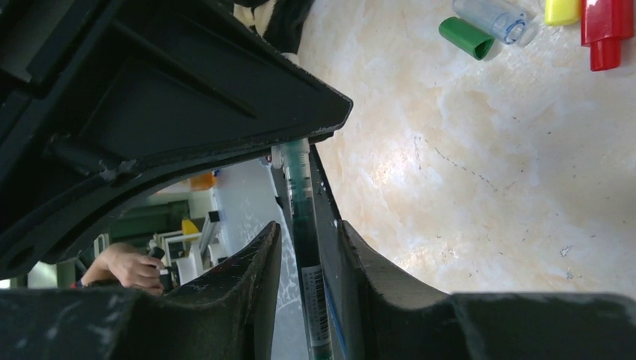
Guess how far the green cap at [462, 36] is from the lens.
0.17 m
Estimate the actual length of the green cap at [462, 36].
0.03 m
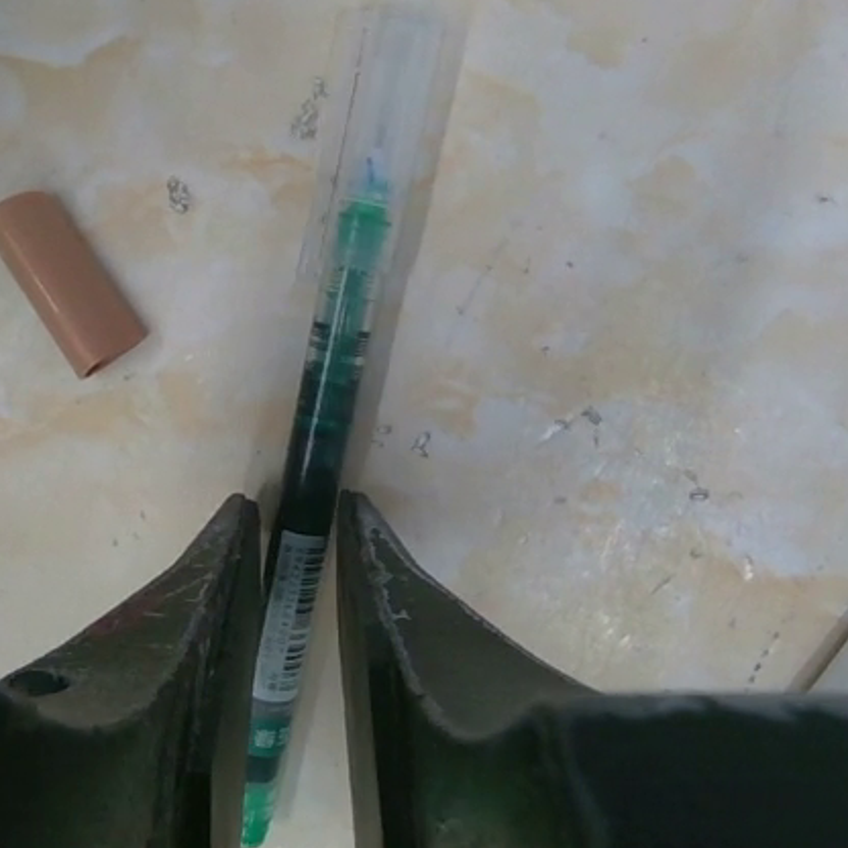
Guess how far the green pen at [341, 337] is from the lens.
0.14 m
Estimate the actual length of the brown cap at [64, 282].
0.03 m
